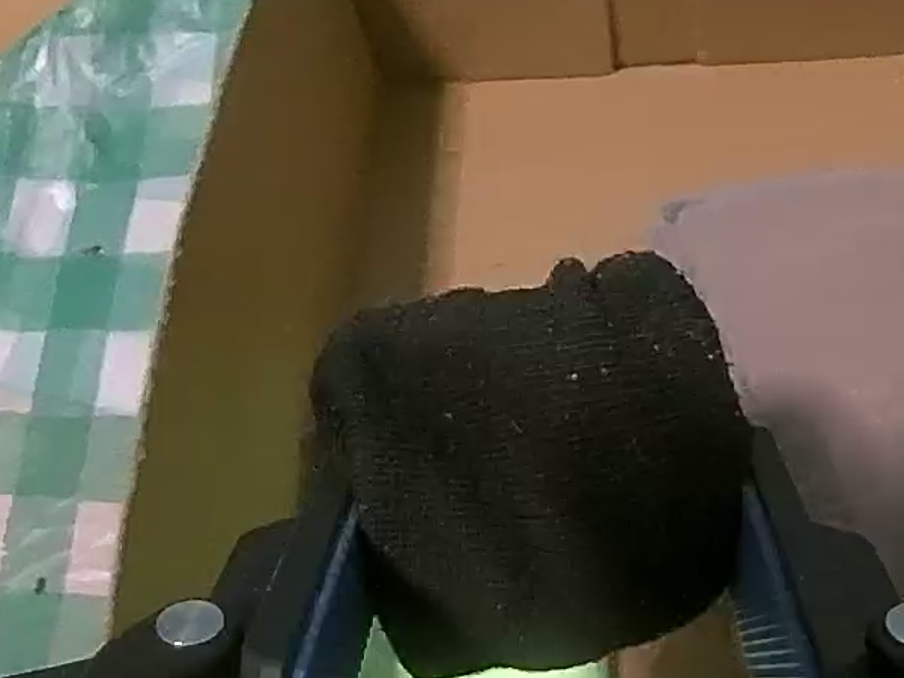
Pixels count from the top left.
Q: need width of the black knit located at (540, 454)
A: 1.8 inches
Q: How far from the camera would you say the cardboard box located at (507, 47) is?
A: 13.7 inches
Q: Can you tell me whether the grey cloth located at (841, 298) or the black knit located at (540, 454) is closer to the camera?
A: The black knit
